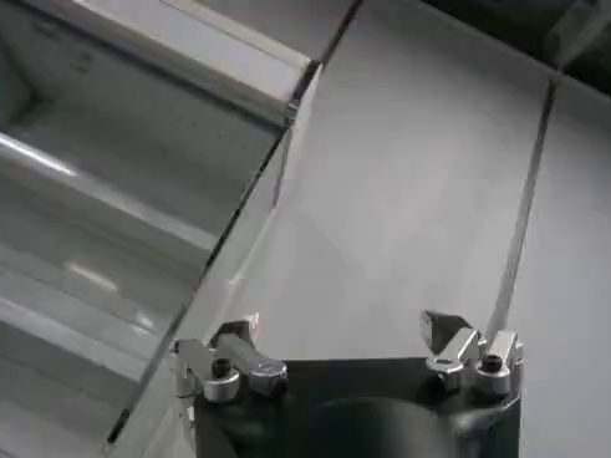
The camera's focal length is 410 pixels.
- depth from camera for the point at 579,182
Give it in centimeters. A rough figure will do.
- Around 203 cm
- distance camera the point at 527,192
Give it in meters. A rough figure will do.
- Around 1.96 m
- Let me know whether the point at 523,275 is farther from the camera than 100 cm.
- Yes
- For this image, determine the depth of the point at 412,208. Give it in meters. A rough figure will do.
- Around 1.86 m
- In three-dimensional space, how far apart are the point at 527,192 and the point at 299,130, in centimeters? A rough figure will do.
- Around 133 cm
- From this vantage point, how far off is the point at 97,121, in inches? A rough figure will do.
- Around 62 in
